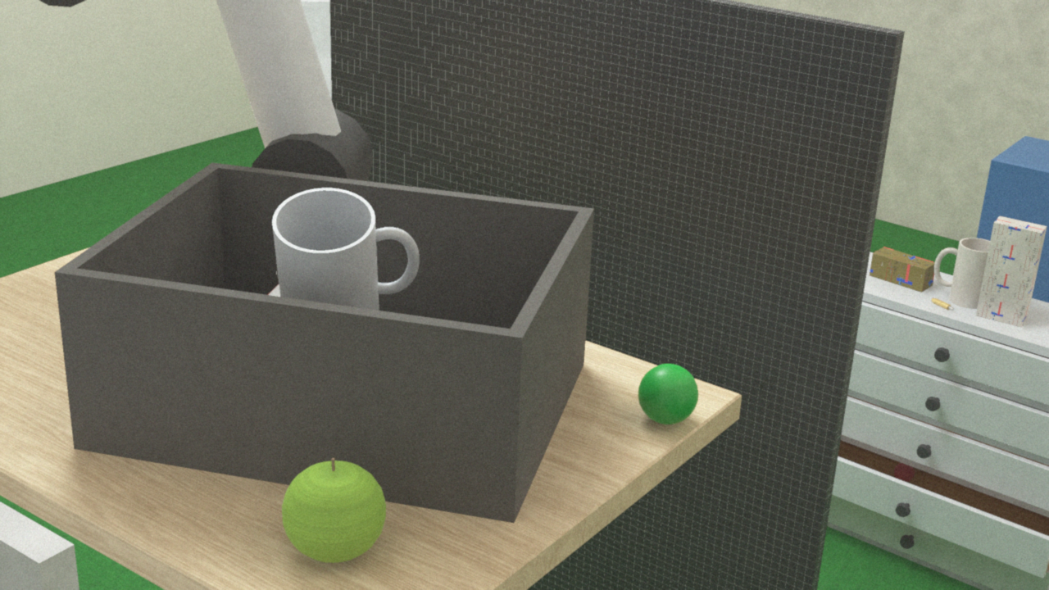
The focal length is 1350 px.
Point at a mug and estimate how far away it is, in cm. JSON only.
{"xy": [338, 267], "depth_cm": 111.6}
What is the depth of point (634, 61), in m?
1.59
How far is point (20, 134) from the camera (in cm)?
430.1
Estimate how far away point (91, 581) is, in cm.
251.7
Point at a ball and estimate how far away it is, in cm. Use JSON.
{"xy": [668, 394], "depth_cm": 124.5}
